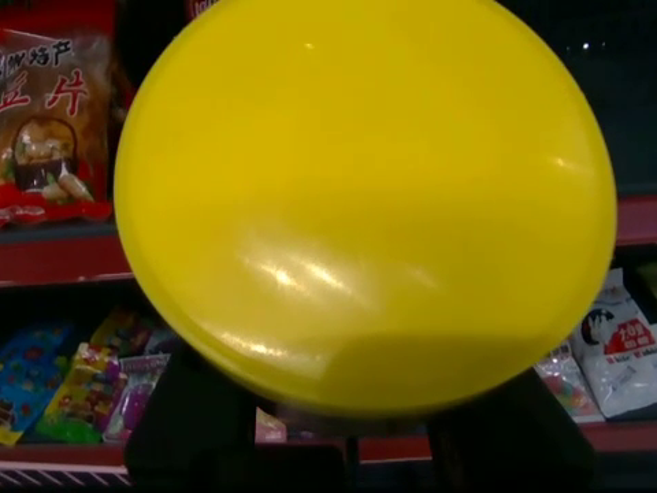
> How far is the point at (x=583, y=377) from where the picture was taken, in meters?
0.687
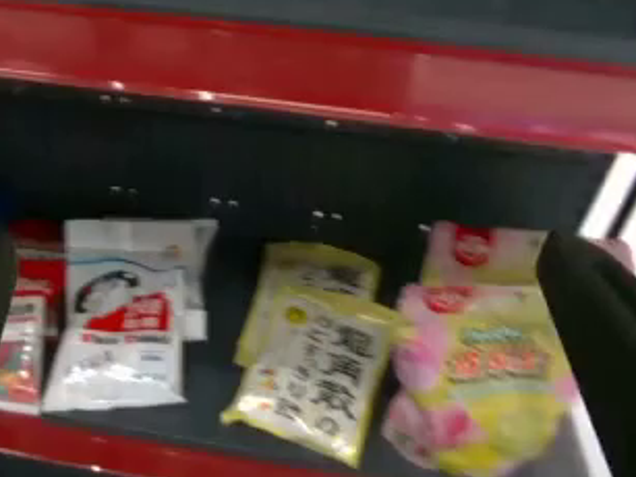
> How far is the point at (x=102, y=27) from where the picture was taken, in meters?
0.347
